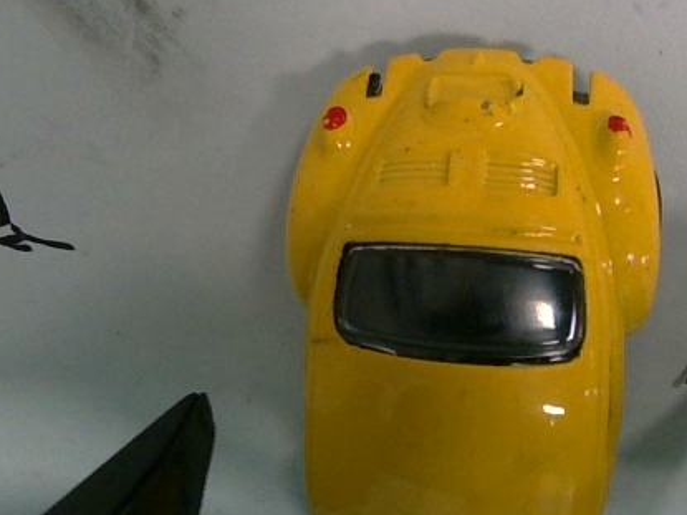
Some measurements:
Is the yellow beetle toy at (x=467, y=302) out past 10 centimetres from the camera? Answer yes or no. No.
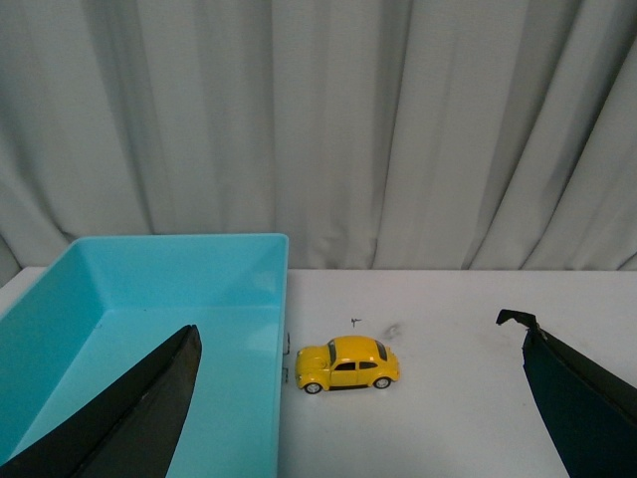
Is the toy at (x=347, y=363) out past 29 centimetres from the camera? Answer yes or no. Yes.
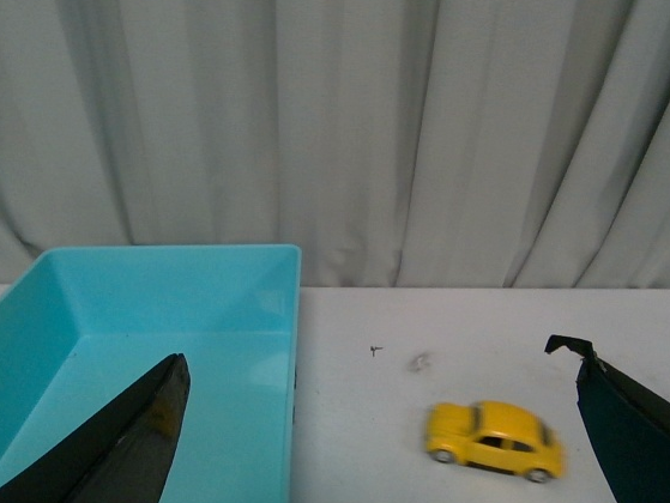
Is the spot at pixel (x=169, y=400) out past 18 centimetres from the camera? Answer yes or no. No.
